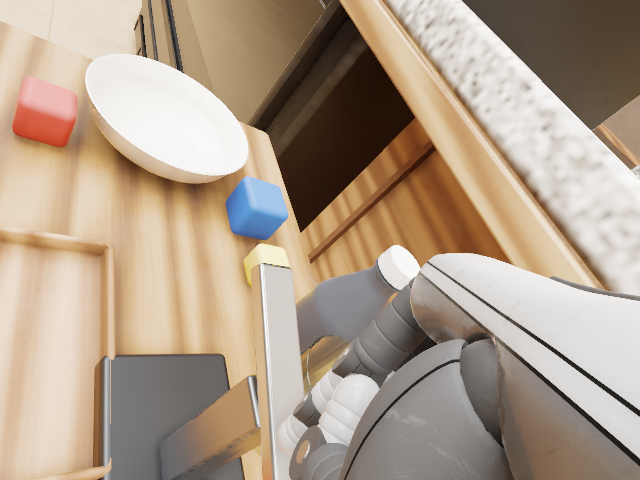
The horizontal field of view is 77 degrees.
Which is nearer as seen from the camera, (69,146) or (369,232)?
(69,146)

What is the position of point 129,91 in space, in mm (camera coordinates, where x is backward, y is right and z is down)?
(-488, -233, -181)

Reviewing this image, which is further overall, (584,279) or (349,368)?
(584,279)

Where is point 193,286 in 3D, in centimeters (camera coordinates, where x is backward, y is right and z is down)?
(-39.5, -12.5, 4.6)

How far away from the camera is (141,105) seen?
0.496 m

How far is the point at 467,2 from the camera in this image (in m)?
0.768

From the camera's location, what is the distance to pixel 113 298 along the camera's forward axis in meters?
0.313

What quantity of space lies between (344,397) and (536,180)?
1.269ft

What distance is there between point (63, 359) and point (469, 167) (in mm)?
431

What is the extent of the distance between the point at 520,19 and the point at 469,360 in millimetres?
976

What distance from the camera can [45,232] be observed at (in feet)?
1.020

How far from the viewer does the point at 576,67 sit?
996 millimetres

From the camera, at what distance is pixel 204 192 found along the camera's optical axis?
489mm

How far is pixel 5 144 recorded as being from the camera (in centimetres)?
35.9

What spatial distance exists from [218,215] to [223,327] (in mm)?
149

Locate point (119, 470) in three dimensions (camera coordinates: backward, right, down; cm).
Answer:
(-24.9, -12.5, 14.4)

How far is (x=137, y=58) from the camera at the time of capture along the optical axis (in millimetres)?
482

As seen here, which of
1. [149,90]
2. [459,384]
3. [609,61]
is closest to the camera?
[459,384]

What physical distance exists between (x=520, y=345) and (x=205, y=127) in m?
0.538

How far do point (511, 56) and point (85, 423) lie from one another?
0.554 m

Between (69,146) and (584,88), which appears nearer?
(69,146)

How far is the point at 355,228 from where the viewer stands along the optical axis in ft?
2.922

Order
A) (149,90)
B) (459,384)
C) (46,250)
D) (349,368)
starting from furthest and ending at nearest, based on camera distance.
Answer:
(149,90), (46,250), (349,368), (459,384)
